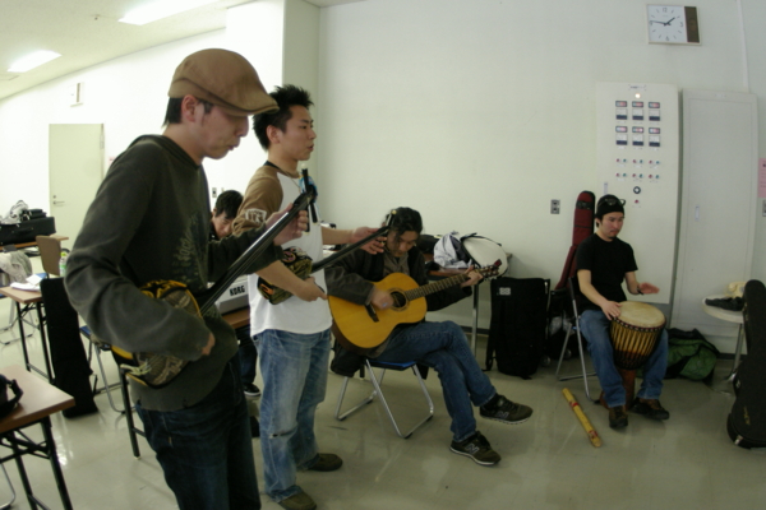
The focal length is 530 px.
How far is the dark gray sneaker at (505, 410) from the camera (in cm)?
268.0
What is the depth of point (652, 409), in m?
2.99
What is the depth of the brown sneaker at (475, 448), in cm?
261.9
